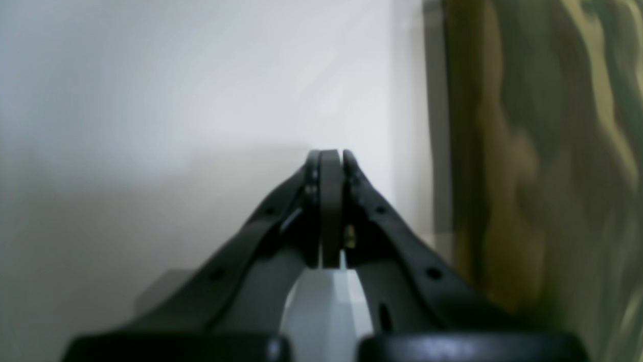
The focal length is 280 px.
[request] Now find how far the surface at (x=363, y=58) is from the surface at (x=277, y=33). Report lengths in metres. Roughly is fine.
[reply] 0.04 metres
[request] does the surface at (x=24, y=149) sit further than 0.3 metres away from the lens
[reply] no
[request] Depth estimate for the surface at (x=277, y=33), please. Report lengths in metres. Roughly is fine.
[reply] 0.14 metres
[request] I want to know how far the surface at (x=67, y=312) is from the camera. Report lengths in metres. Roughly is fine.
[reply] 0.13 metres
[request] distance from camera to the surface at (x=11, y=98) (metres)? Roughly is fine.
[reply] 0.13 metres
